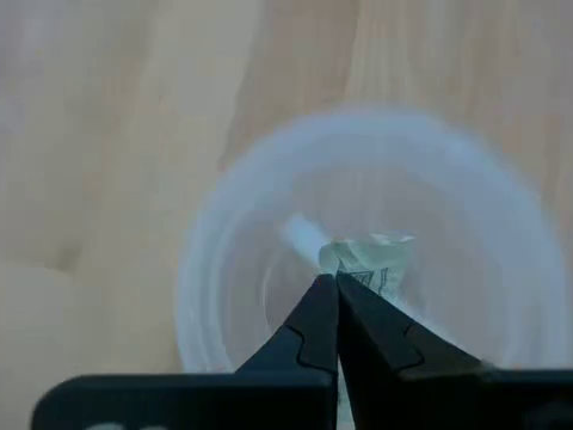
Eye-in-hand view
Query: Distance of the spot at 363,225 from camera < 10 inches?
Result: Yes
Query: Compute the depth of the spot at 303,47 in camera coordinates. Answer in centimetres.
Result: 17.9 centimetres
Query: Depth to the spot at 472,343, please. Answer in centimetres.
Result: 14.8 centimetres
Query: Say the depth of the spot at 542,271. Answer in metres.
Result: 0.155 metres
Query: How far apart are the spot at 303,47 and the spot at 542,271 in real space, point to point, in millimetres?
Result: 142 millimetres
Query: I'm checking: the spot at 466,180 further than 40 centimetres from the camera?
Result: No
